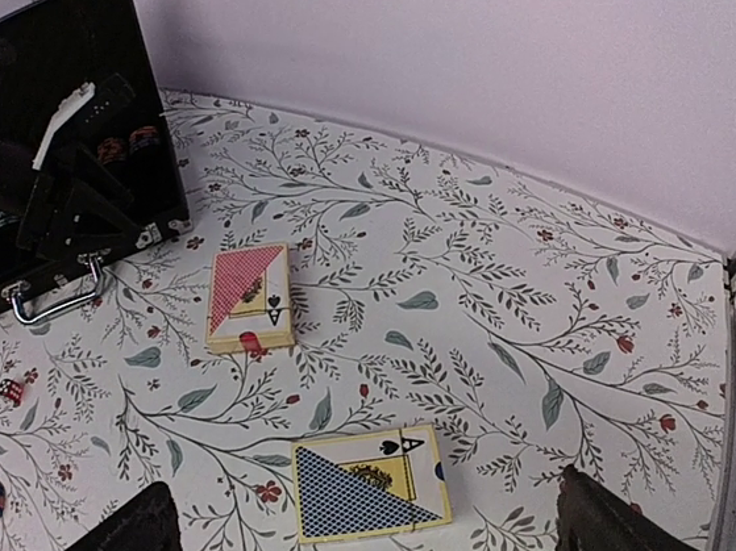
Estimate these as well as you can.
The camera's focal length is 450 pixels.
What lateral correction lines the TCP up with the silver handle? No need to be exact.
left: 11 inches
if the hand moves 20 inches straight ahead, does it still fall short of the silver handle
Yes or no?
no
